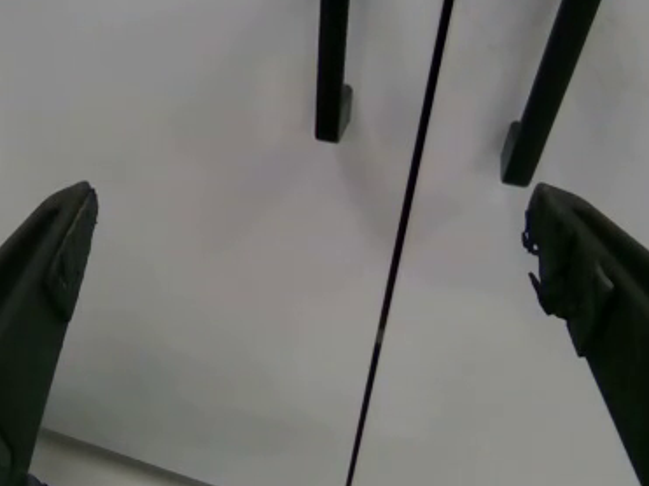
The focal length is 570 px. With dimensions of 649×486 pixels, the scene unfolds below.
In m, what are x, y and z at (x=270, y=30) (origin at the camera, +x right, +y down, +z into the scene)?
(-0.024, -0.093, 0.244)

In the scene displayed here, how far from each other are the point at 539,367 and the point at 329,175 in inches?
7.08

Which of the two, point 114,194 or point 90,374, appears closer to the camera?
point 114,194

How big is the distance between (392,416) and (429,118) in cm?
25.9

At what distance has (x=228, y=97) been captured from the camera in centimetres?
27.4

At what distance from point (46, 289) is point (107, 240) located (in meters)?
0.31

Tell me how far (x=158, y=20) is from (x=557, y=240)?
211mm

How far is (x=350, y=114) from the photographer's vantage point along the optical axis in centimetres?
26.5

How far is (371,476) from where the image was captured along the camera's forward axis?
0.52 m

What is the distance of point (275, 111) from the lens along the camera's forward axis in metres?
0.27

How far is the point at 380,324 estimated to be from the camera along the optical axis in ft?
1.21

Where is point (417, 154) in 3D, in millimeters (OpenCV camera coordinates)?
(43, -42, 275)

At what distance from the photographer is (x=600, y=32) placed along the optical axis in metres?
0.22

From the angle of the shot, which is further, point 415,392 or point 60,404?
point 60,404

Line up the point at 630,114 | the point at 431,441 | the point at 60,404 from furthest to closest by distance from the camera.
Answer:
the point at 60,404 > the point at 431,441 > the point at 630,114

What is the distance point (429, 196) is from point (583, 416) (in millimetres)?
195

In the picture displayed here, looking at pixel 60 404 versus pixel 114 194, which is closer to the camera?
pixel 114 194

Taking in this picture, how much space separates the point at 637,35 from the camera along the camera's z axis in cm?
21.4

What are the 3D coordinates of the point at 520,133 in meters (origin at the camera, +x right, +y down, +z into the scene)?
(0.077, -0.044, 0.232)

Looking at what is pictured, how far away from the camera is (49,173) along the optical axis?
347mm

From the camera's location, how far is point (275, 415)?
0.49m

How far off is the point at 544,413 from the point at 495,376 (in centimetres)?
4.5

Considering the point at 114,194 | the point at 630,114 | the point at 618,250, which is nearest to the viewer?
the point at 618,250
